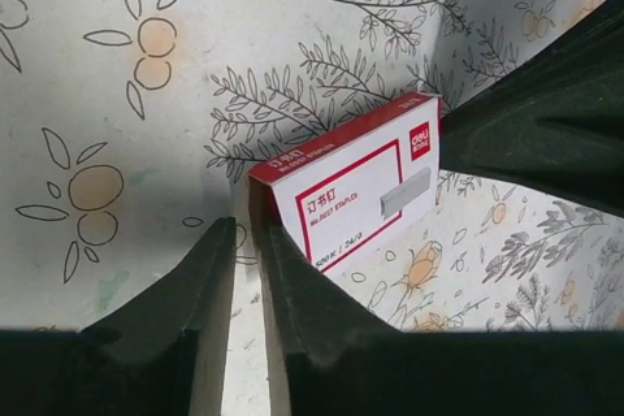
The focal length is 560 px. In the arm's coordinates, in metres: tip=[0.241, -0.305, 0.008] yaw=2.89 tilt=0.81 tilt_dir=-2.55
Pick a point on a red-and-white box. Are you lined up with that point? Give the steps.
Red-and-white box: at (347, 187)
Where the gripper would land if lowered vertically: (239, 223)
Error right in the picture ≈ 0.027 m
Error up in the picture ≈ 0.009 m
Picture right, in the arm's axes = (cos(yaw), sin(yaw)) = (cos(2.89), sin(2.89)) = (-0.969, 0.249)
Picture up, in the arm's axes = (-sin(yaw), cos(yaw)) = (-0.249, -0.969)
Move = error right · picture right + error up · picture up = 0.027 · (-0.969, 0.249) + 0.009 · (-0.249, -0.969) = (-0.028, -0.002) m
Target = tip + move = (0.241, -0.305) + (-0.028, -0.002) = (0.213, -0.307) m
Distance to move = √((-0.028)² + (-0.002)²) = 0.028 m
Lined up (within 0.02 m)? 0.028 ≥ 0.02, so no
